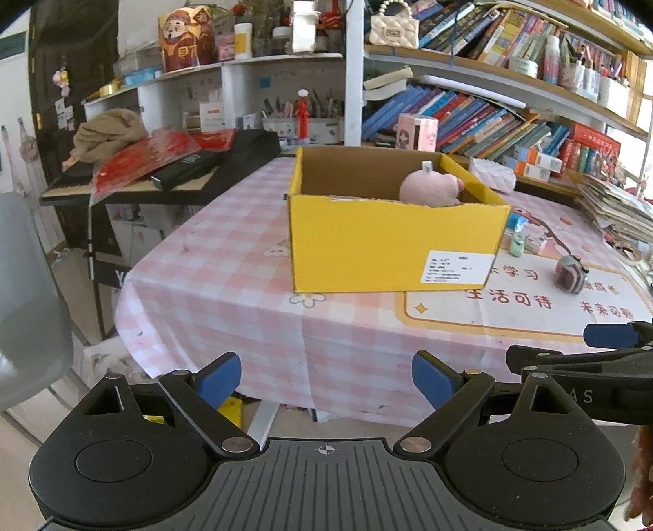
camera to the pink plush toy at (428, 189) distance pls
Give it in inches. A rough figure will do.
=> Around 13 in
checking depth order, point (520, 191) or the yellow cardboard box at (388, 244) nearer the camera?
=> The yellow cardboard box at (388, 244)
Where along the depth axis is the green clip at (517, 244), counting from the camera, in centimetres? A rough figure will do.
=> Around 43 cm
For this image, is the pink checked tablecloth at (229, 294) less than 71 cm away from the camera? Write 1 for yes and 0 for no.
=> 1
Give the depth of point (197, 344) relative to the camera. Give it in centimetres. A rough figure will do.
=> Around 41 cm
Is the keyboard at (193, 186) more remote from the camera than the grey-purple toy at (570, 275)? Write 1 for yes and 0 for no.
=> 1
